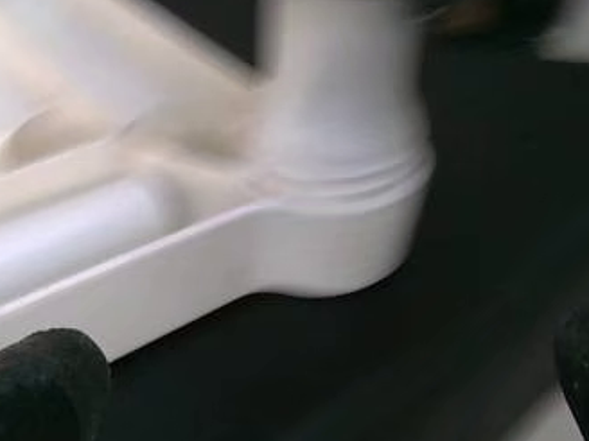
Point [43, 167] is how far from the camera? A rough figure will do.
From the lens, point [43, 167] is about 238 millimetres away.
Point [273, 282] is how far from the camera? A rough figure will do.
From the lens, point [273, 282] is about 230 millimetres away.
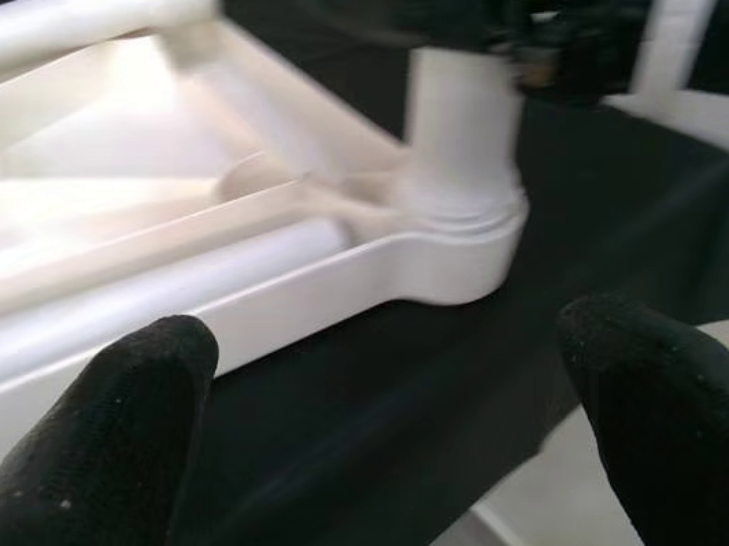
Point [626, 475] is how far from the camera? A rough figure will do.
From the lens, point [626, 475] is about 83 millimetres away.
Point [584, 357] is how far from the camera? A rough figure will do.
From the lens, point [584, 357] is about 91 millimetres away.
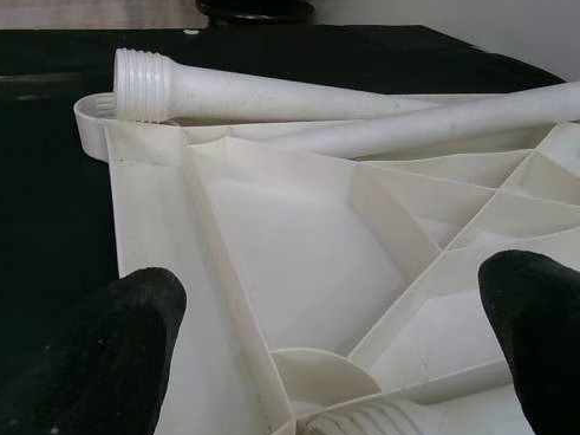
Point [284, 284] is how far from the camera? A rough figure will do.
From the lens, point [284, 284] is about 275 millimetres away.
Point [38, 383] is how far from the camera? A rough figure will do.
From the lens, point [38, 383] is about 63 millimetres away.
